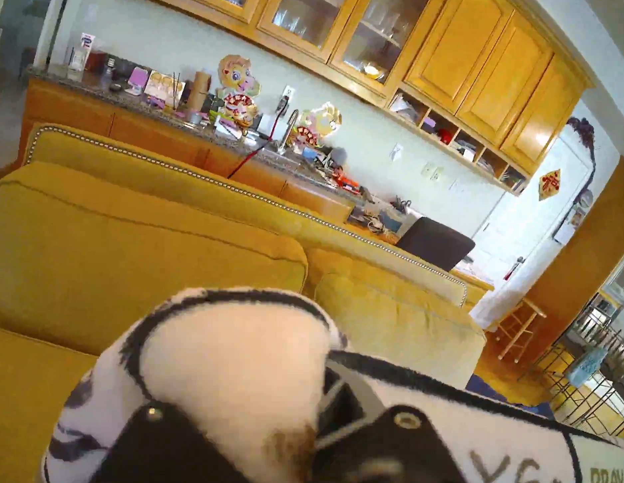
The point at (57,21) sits 1.49 m from the camera.
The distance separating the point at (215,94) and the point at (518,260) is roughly 3.16 m.
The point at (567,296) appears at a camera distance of 3.09 m.
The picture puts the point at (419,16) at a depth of 1.73 m.
